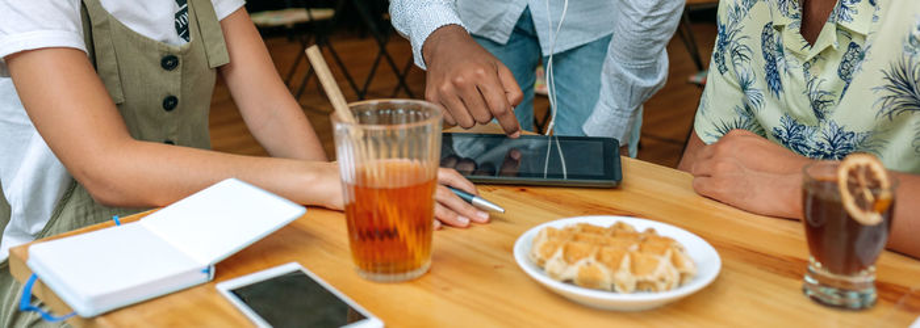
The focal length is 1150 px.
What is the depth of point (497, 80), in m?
1.437
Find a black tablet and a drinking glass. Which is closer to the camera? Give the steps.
Black tablet: pixel (534, 159), depth ~ 135.7 cm
Drinking glass: pixel (389, 185), depth ~ 99.0 cm
Compare the depths: 99.0 < 135.7
Closer: drinking glass
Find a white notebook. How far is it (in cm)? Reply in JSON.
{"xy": [158, 247], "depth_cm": 104.4}
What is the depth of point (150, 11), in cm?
146.1
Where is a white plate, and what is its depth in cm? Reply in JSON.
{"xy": [611, 297], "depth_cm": 93.1}
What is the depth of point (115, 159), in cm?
125.9
